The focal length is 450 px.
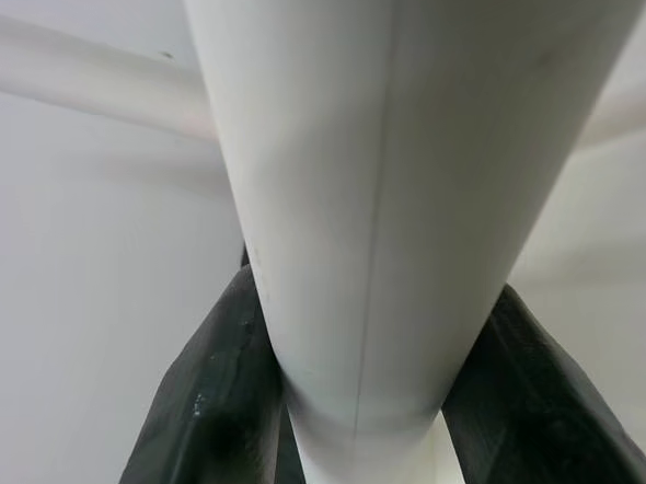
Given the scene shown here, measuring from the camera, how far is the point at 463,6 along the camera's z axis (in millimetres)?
40

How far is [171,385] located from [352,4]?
0.169 ft

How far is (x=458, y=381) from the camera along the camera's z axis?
73 mm

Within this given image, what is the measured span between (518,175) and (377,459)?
0.195 ft

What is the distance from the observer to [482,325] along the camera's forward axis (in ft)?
0.210

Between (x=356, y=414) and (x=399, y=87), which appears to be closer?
(x=399, y=87)

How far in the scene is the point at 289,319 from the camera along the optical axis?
60 millimetres

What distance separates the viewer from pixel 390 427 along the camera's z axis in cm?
7.4

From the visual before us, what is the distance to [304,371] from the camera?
66mm

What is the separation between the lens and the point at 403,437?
7.9cm

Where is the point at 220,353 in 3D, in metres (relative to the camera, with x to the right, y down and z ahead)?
(-0.014, 0.015, 0.061)

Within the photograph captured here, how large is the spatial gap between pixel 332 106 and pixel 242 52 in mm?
12

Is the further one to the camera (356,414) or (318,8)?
(356,414)

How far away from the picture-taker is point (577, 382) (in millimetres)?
61

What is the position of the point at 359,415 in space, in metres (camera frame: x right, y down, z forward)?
(0.006, 0.027, 0.070)

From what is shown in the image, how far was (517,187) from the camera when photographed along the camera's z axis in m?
0.056

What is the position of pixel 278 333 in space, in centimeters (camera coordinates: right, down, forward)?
(-0.6, 1.3, 6.4)

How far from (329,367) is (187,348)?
2.1cm

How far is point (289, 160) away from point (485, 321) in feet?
0.120
